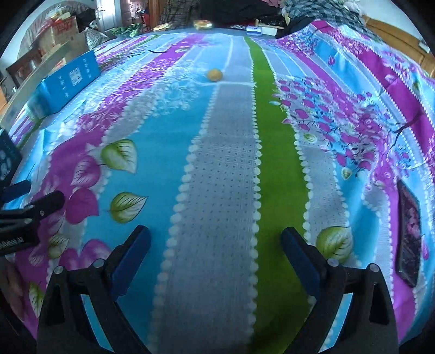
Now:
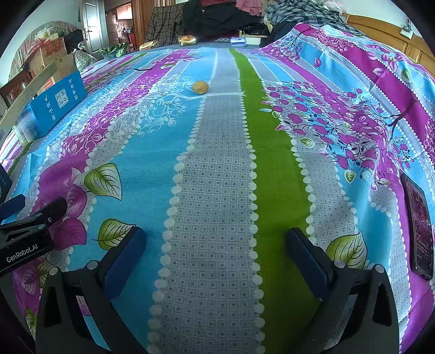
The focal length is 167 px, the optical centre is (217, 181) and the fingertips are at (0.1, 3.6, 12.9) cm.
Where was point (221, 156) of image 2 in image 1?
[231, 143]
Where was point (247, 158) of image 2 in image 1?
[254, 146]
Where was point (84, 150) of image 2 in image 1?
[99, 127]
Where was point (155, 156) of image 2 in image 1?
[169, 138]
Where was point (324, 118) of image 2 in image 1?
[329, 116]
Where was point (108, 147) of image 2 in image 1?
[124, 126]
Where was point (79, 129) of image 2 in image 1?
[93, 107]
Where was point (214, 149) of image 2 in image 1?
[224, 135]
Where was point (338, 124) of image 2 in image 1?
[342, 124]
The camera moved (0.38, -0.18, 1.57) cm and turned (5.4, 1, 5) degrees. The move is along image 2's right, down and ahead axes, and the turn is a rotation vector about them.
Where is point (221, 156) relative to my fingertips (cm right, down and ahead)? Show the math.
Same point in image 1: (231, 143)
Lens distortion: small
With the camera's turn undone = (231, 143) rotated by (-5.4, -1, -5) degrees = (225, 158)
Shift in x = 225 - 221 = 4 px, too small to triangulate
Depth ≈ 14.7 cm
Right of the camera = (x - centre x) × depth / focal length = (221 - 217) × 14.7 / 167 = 0.4 cm
Down from the camera = (y - centre y) × depth / focal length = (156 - 181) × 14.7 / 167 = -2.2 cm
From the fingertips = (right, down, depth) - fingertips = (0.4, -2.2, 14.7) - (0.1, 3.6, 12.9) = (0.3, -5.8, 1.8) cm
Would the fingertips close on that exact spot? no
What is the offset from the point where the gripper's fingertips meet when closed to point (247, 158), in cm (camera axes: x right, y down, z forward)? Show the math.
Same point in image 1: (254, 146)
Lens distortion: small
With the camera's turn undone = (254, 146) rotated by (-5.4, -1, -5) degrees = (248, 159)
Shift in x = 248 - 247 = 1 px, too small to triangulate
Depth ≈ 14.4 cm
Right of the camera ≈ 2.7 cm
Down from the camera ≈ -2.1 cm
From the fingertips = (right, down, depth) - fingertips = (2.7, -2.1, 14.4) - (0.1, 3.6, 12.9) = (2.6, -5.7, 1.5) cm
Would the fingertips close on that exact spot? no
